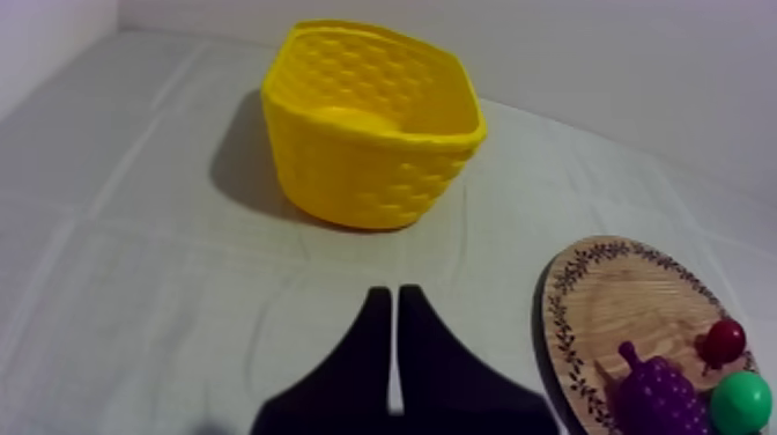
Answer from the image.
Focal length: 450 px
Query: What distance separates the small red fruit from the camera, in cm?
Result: 36.4 cm.
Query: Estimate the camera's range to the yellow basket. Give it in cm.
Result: 34.6 cm.
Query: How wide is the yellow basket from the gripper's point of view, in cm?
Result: 17.6 cm.
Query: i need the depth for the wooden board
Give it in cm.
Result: 42.5 cm.
